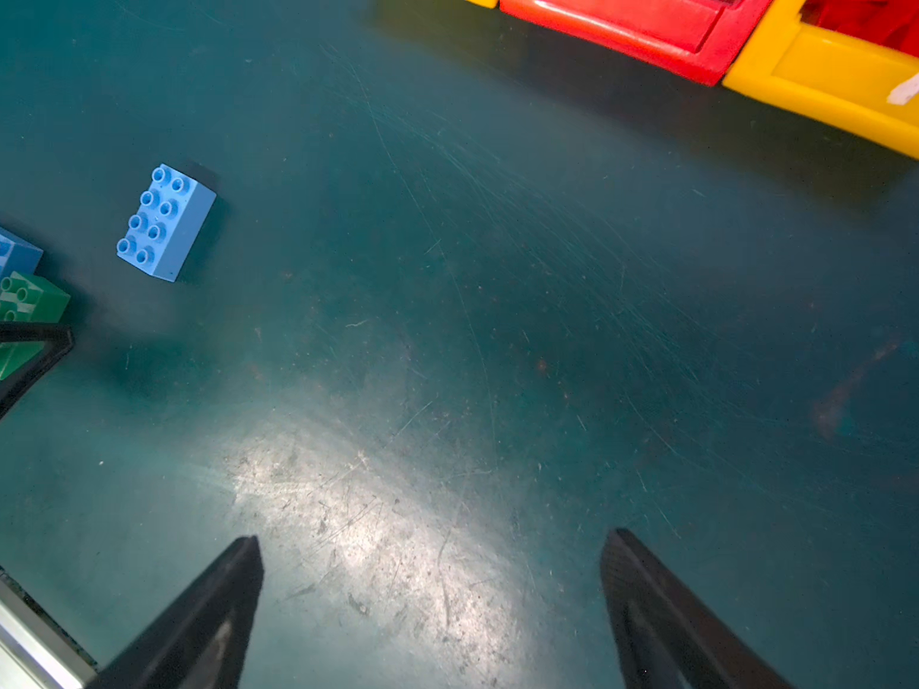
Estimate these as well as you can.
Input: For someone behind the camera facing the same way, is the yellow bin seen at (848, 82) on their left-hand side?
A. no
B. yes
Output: A
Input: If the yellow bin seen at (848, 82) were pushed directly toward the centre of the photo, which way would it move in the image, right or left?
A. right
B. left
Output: B
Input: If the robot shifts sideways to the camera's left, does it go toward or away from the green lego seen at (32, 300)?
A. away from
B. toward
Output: B
